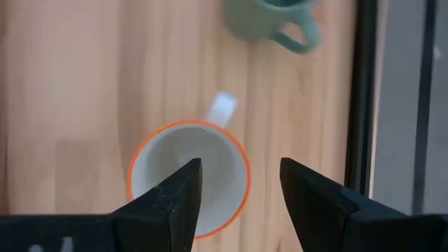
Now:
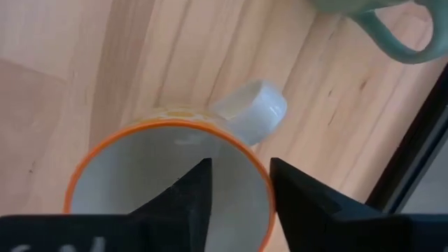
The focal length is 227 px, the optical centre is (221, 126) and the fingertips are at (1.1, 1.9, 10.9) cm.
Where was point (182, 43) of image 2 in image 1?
[169, 83]
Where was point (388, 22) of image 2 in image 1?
[289, 34]
